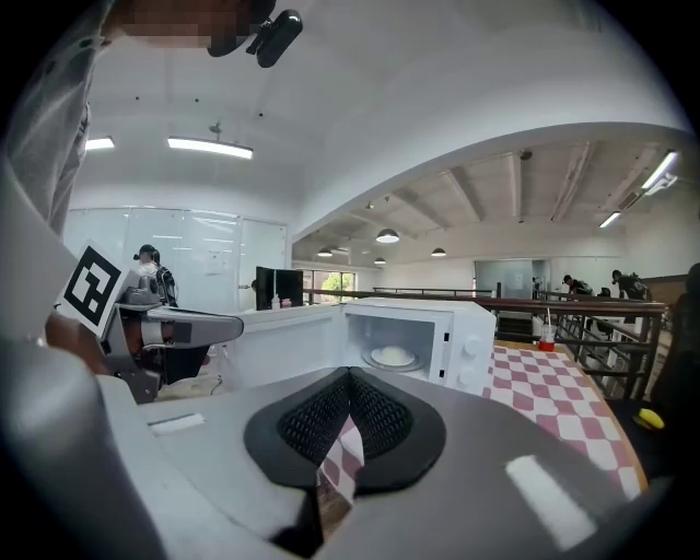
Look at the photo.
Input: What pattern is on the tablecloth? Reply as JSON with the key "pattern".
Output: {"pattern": "checkered"}
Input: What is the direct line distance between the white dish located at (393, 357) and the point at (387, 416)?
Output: 0.52 m
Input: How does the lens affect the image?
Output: The wide fisheye lens curves the scene and leaves the corners dark.
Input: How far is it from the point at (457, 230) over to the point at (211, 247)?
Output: 6.44 m
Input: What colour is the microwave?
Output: White
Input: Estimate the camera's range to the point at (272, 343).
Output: 0.35 m
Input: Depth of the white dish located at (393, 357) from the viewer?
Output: 0.53 m
